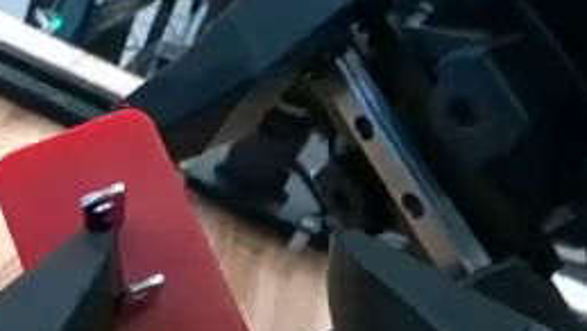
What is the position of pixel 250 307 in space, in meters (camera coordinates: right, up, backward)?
(-0.032, -0.098, -0.518)

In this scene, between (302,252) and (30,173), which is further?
(302,252)

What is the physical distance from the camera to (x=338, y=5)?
6.02 inches

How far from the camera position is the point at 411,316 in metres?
0.081

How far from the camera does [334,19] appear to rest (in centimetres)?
15.5

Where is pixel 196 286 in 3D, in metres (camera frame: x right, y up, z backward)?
(-0.015, -0.019, -0.114)

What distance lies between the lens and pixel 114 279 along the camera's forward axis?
99 mm

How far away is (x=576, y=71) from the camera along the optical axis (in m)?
0.155

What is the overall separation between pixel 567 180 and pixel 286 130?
1.512ft

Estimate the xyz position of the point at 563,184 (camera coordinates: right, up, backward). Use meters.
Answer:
(0.052, -0.004, -0.159)

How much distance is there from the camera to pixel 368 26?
0.166 metres

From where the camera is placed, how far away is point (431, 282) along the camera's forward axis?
0.088 m

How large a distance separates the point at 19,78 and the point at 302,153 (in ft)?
0.857

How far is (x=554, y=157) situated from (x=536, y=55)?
0.021 metres

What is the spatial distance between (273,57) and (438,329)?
84 mm

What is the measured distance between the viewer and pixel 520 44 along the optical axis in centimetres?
16.2

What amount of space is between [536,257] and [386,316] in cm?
8.7

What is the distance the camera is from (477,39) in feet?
0.537

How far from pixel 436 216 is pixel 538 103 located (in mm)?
31
